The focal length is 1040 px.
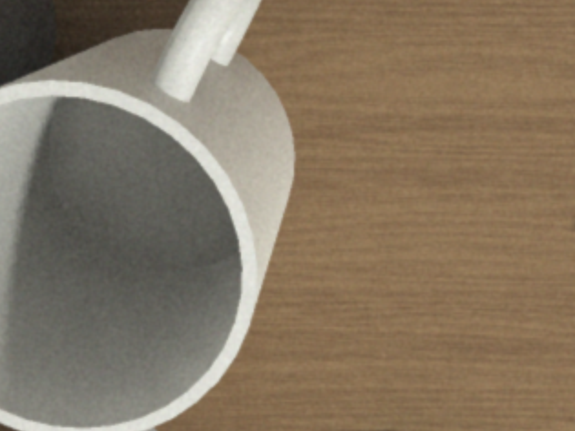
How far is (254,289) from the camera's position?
0.716ft

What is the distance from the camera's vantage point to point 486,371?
33.8 centimetres

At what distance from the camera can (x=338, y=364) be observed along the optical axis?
1.120ft

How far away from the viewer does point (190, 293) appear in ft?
1.01

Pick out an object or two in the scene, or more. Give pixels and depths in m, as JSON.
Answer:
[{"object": "mug", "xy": [97, 223], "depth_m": 0.331}]

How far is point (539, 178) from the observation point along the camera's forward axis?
320mm
